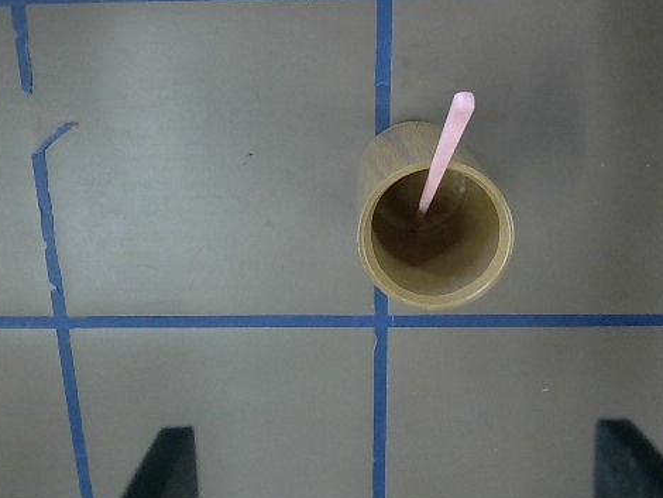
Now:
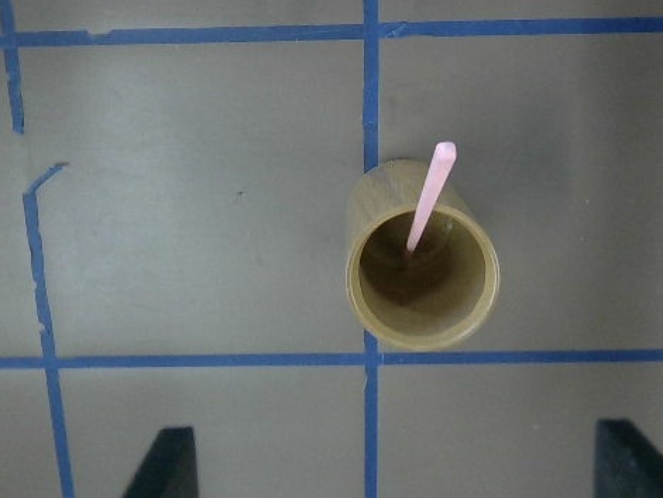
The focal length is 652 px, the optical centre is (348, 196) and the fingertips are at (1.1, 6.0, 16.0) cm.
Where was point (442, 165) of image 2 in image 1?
[460, 116]
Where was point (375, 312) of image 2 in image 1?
[387, 271]
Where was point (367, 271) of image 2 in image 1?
[379, 232]
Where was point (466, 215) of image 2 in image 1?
[480, 173]
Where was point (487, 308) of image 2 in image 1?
[499, 268]
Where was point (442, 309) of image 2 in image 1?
[454, 270]
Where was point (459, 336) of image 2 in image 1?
[471, 295]
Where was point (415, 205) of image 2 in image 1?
[429, 162]
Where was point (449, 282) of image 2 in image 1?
[461, 244]
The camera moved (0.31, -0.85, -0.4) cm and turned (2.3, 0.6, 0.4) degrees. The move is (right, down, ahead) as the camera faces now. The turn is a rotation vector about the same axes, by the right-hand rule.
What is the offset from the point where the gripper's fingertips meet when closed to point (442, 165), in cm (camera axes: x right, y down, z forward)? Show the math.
Same point in image 1: (460, 116)
Lens distortion: small
Without the rotation = (460, 116) rotated by (-2.3, -0.6, -0.4) degrees = (452, 142)
Disparity in y = 142 − 165 = -23 px
Pixels from centre = 142 − 196 = -54 px
Depth = (focal length × move down − pixels from centre × move ahead) / disparity = (652 × (-0.85) − (-54) × (-0.4)) / (-23) = (-554.2 − 21.6) / (-23) = -575.8 / (-23) = 25.0 cm
Right of the camera = (x − centre x) × depth / focal length = (442 − 348) × 25.0 / 652 = 3.6 cm
Down from the camera = (y − centre y) × depth / focal length = (165 − 196) × 25.0 / 652 = -1.2 cm
From the fingertips = (right, down, depth) − fingertips = (3.6, -1.2, 25.0) − (1.1, 6.0, 16.0) = (2.5, -7.2, 9.0) cm
Would the fingertips close on that exact spot? no
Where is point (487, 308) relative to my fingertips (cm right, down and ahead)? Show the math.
Same point in image 1: (499, 268)
Lens distortion: small
Without the rotation = (499, 268) rotated by (-2.3, -0.6, -0.4) degrees = (493, 293)
Disparity in y = 293 − 308 = -15 px
Pixels from centre = 293 − 196 = 97 px
Depth = (focal length × move down − pixels from centre × move ahead) / disparity = (652 × (-0.85) − 97 × (-0.4)) / (-15) = (-554.2 − (-38.8)) / (-15) = -515.4 / (-15) = 34.4 cm
Right of the camera = (x − centre x) × depth / focal length = (487 − 348) × 34.4 / 652 = 7.3 cm
Down from the camera = (y − centre y) × depth / focal length = (308 − 196) × 34.4 / 652 = 5.9 cm
From the fingertips = (right, down, depth) − fingertips = (7.3, 5.9, 34.4) − (1.1, 6.0, 16.0) = (6.2, -0.1, 18.4) cm
Would the fingertips close on that exact spot? no
